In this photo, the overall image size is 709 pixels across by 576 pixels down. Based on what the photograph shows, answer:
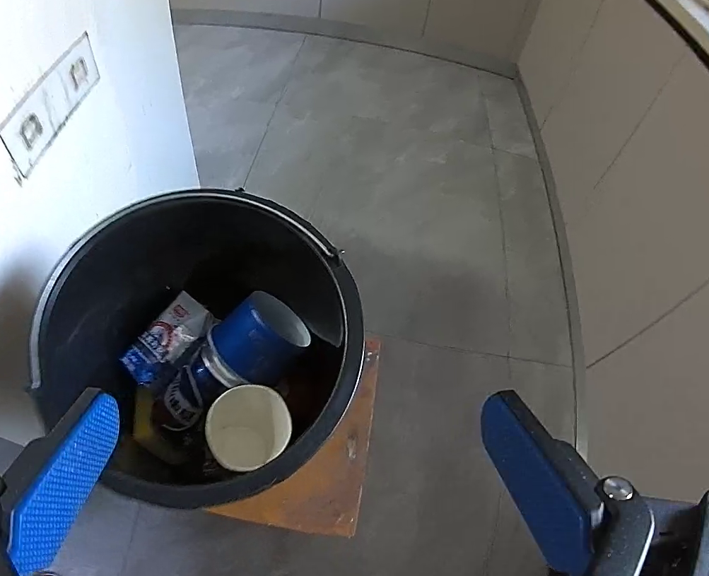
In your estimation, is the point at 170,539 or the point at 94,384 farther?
the point at 170,539

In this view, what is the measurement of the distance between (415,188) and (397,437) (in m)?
0.722

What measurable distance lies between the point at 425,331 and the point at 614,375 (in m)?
0.478

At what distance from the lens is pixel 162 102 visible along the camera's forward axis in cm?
65.4

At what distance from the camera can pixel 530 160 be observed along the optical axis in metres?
1.427

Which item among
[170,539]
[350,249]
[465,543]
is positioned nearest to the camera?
[170,539]

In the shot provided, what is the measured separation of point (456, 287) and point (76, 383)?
3.174 ft

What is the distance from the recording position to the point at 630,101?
839mm

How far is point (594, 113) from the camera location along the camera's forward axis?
1026mm

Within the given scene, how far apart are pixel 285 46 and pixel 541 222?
119.8 centimetres

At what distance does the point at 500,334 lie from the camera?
1078 millimetres

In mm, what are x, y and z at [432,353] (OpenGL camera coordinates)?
(188, -156, -1027)

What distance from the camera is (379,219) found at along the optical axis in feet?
3.919

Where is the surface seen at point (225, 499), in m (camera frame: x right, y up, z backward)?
(-0.073, -0.126, -0.227)

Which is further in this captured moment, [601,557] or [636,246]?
[636,246]

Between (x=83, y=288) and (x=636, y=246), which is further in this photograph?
(x=636, y=246)

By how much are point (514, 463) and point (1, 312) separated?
0.497 m

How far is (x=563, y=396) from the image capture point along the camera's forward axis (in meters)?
1.017

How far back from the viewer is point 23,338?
0.406m

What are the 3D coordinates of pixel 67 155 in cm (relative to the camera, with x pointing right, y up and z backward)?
(-34.6, 16.1, -42.7)

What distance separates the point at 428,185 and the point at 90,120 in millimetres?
1011

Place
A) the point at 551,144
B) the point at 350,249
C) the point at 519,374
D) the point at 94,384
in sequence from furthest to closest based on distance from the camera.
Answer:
the point at 551,144 → the point at 350,249 → the point at 519,374 → the point at 94,384

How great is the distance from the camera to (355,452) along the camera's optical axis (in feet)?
1.585
